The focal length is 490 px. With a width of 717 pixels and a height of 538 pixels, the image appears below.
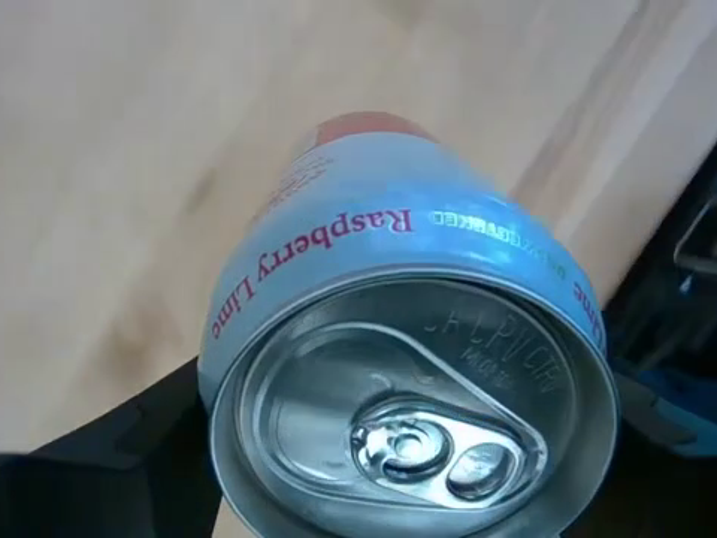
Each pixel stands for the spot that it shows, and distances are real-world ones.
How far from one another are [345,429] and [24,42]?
0.225 meters

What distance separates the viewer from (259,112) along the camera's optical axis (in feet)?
0.752

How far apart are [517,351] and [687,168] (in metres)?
0.292

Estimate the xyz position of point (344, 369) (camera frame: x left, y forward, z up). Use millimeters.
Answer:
(2, 74, -15)

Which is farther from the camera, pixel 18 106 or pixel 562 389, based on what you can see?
pixel 18 106

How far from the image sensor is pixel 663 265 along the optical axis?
296 millimetres

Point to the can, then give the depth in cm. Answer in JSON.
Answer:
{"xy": [413, 374], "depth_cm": 7.5}

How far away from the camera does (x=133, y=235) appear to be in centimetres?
22.3

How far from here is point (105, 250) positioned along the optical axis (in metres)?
0.220

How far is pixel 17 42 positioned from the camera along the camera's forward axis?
197 millimetres

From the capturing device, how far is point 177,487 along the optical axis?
0.218ft

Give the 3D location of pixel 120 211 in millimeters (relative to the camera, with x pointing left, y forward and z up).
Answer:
(113, 219, 27)

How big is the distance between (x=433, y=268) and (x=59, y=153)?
21.1 cm

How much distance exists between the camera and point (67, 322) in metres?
0.221

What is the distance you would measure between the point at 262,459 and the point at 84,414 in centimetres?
20.0

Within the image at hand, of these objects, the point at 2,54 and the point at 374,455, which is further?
the point at 2,54

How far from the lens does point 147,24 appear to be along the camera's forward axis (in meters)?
0.210
